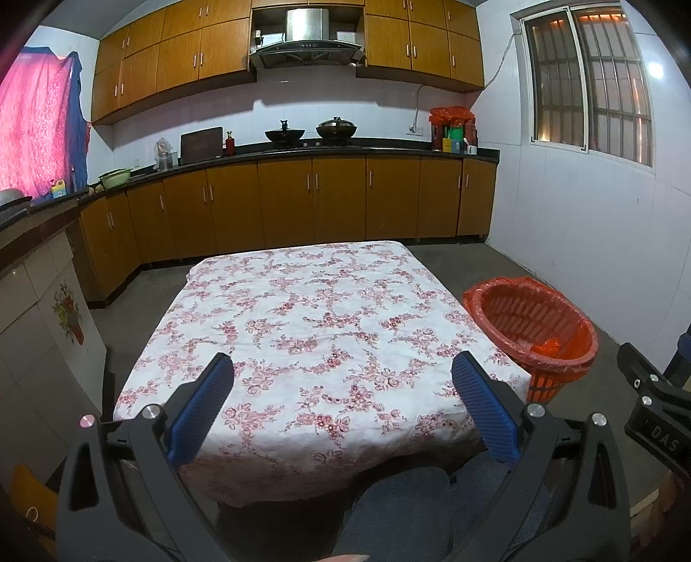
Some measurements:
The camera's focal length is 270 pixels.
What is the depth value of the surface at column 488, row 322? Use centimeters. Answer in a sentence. The camera is separated from the surface at column 488, row 322 by 38.9 centimeters.
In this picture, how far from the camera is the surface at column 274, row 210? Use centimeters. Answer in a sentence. Measured from the camera, the surface at column 274, row 210 is 180.2 centimeters away.
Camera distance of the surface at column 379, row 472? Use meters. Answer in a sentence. Relative to the camera, the surface at column 379, row 472 sits at a depth of 0.265 meters.
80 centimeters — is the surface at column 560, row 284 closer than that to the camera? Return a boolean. false
